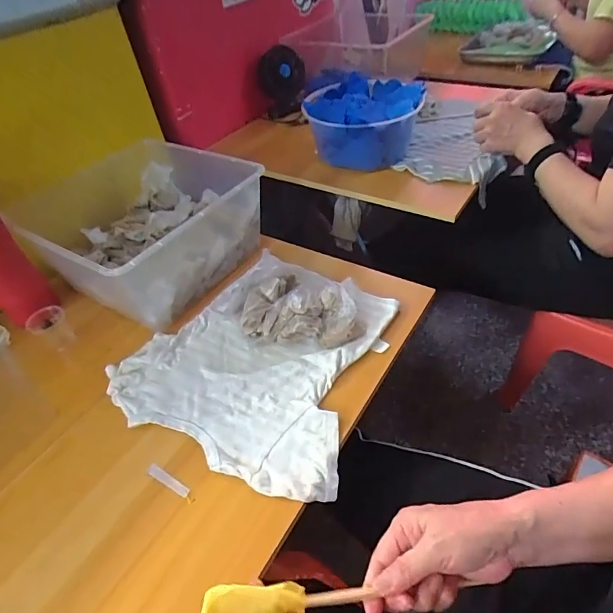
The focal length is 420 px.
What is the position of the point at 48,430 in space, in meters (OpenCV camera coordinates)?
(-0.327, 0.158, 0.546)

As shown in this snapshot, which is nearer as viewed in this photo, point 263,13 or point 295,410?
point 295,410

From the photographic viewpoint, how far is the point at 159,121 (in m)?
0.885

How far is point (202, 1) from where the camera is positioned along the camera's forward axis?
0.895 metres

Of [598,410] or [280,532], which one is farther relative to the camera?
[598,410]

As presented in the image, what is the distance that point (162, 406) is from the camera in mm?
532

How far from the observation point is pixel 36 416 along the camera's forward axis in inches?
21.58

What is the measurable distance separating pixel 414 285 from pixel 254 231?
0.281m

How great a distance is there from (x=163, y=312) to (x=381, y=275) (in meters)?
0.335

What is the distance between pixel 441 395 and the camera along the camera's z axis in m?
1.076

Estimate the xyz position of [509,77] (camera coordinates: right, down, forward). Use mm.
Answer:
(613, -688, 1250)

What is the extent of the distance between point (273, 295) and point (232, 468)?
23.8 centimetres

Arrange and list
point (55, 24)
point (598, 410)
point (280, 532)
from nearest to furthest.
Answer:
1. point (280, 532)
2. point (55, 24)
3. point (598, 410)

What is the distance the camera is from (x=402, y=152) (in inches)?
31.71

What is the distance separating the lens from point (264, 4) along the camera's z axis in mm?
1002

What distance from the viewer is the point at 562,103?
78.0cm

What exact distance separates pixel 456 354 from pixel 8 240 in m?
1.024

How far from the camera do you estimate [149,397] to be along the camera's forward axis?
0.544 meters

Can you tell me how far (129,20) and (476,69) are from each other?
1.001m

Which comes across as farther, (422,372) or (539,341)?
(422,372)

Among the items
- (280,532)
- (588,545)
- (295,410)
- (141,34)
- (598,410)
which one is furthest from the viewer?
(598,410)

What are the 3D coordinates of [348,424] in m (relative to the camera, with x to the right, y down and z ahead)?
(0.049, 0.137, 0.484)

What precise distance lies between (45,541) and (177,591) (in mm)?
146
